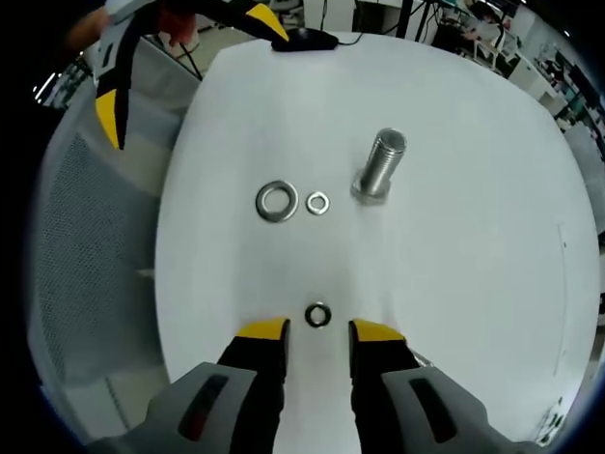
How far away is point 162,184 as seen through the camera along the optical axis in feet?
0.631

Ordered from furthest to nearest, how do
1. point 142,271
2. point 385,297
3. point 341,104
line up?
point 341,104, point 142,271, point 385,297

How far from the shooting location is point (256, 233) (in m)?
0.162

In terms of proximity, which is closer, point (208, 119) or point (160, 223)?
point (160, 223)

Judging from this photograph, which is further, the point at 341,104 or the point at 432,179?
the point at 341,104

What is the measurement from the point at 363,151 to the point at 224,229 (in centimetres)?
14.3

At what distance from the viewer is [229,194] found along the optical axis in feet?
0.572

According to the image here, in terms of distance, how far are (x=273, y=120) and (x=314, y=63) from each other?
5.48 inches

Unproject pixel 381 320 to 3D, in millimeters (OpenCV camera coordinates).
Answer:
(59, 69, 133)

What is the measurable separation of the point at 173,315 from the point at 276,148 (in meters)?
0.184

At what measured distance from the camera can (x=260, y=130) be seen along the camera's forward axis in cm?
19.4

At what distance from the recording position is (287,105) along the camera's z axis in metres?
0.202

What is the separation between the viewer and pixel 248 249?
158mm

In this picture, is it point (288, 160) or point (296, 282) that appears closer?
point (296, 282)

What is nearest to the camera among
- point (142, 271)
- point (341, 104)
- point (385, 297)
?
point (385, 297)

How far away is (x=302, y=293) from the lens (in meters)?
0.145

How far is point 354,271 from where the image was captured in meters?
0.146

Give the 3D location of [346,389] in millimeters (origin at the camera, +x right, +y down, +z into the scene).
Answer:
(33, 125, 118)

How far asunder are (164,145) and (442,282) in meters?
0.333

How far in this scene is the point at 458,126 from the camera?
0.597ft

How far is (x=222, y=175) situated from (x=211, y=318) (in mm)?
129

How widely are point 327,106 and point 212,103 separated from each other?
0.153m

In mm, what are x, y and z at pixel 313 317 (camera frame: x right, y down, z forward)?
(7, 66, 139)
